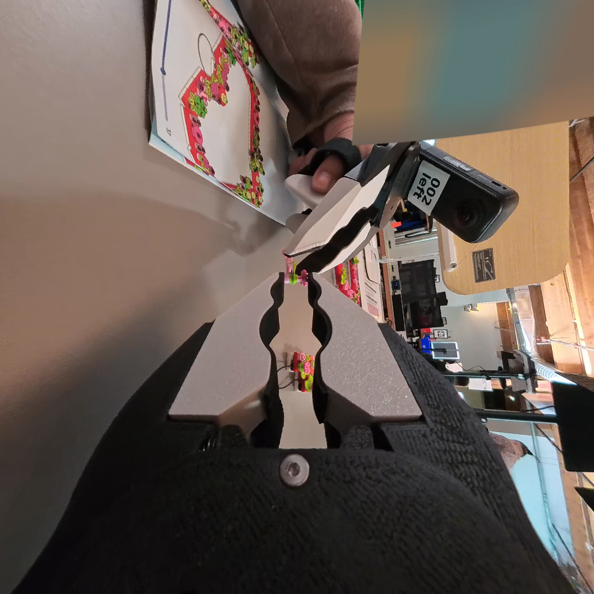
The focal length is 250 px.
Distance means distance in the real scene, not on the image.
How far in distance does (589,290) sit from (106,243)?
6.33m

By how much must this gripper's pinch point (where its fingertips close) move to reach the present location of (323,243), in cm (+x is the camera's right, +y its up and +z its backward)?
(1.7, 2.0, -0.4)

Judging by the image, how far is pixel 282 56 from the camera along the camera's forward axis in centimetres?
20.9

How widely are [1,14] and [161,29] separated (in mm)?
74

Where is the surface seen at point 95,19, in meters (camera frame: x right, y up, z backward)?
(-0.088, 0.121, -0.109)

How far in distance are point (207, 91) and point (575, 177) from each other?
630.6cm

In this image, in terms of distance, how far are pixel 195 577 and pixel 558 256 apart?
2.418 ft

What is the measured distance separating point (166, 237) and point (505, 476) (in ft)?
0.49

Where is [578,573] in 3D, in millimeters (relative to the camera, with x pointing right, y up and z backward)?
(4648, -4566, -4116)

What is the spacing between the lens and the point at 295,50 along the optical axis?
8.00 inches

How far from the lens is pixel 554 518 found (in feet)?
14.65

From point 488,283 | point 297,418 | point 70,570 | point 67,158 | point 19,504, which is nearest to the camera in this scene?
point 70,570

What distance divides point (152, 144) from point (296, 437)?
0.23 metres

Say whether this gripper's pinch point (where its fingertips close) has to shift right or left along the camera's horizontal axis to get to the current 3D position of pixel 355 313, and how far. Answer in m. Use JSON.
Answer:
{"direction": "right", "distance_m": 0.024}

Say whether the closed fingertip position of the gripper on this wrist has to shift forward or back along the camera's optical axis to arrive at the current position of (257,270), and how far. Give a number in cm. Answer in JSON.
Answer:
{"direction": "forward", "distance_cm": 4.1}

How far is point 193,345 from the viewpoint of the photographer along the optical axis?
8.6 cm

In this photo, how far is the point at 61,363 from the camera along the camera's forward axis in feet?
0.28

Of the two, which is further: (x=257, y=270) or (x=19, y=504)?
(x=257, y=270)

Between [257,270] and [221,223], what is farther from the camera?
[257,270]

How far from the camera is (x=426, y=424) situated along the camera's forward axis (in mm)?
62

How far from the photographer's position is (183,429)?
6.1cm

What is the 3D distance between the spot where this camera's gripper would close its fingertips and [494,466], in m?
0.12

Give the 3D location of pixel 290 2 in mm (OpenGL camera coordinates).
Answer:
(-5, 219, -186)

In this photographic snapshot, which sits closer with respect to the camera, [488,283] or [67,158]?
[67,158]

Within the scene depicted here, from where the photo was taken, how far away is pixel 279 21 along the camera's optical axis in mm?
194

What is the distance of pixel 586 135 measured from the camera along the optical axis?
139.28 inches

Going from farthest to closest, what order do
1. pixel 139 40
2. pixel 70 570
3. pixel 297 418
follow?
pixel 297 418, pixel 139 40, pixel 70 570
